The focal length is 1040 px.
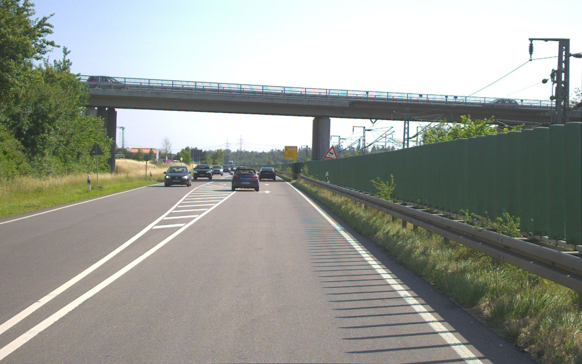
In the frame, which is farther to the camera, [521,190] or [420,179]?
[420,179]

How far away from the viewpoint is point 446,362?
830 centimetres

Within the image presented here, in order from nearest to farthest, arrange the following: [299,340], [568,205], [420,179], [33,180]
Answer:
[299,340] → [568,205] → [420,179] → [33,180]

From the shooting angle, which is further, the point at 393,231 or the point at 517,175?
the point at 393,231

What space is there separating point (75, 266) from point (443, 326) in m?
7.36

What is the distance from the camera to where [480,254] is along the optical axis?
47.4 ft

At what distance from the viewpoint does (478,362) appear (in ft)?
27.4

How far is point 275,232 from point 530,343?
15.4 metres

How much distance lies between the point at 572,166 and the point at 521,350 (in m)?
2.50

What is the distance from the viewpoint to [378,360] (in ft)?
27.6

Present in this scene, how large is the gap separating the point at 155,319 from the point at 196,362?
8.00 feet

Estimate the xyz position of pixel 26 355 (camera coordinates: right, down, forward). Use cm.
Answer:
(-214, 143, 845)

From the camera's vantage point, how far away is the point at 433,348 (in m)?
8.98

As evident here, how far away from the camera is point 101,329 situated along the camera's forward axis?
9760 millimetres

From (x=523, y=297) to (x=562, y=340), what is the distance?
244 cm

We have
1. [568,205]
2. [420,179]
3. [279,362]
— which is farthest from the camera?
[420,179]

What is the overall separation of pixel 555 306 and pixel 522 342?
116 centimetres

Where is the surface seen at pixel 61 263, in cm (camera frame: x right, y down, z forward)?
(-359, 133, 1633)

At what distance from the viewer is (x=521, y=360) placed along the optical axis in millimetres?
8482

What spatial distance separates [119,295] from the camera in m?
12.4

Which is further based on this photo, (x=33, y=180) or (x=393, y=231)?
(x=33, y=180)

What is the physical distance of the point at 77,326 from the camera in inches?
395

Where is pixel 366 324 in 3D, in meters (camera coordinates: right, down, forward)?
(0.77, 1.45, 10.36)
